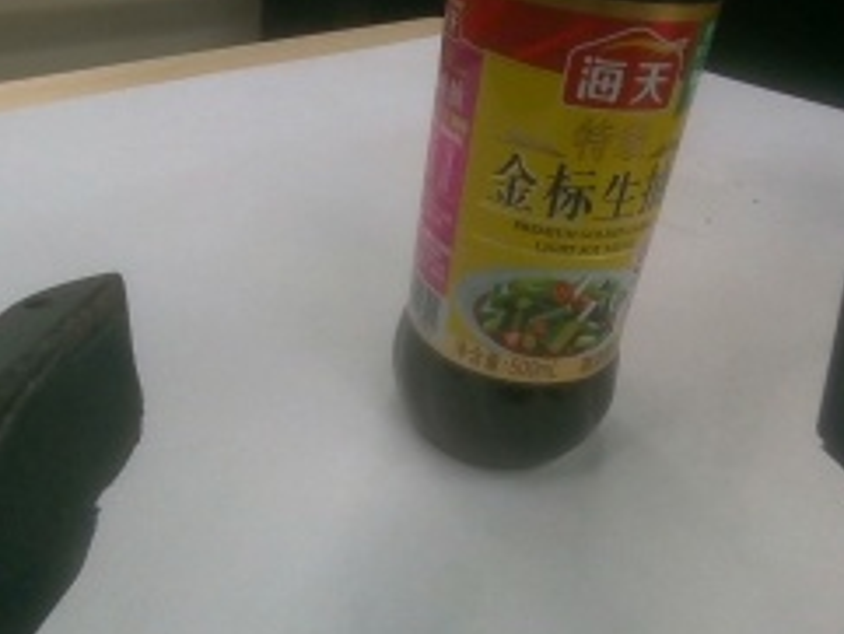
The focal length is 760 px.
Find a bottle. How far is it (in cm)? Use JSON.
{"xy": [548, 166], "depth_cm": 16.8}
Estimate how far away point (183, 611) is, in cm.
17.7
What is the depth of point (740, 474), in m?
0.231
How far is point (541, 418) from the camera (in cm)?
20.2
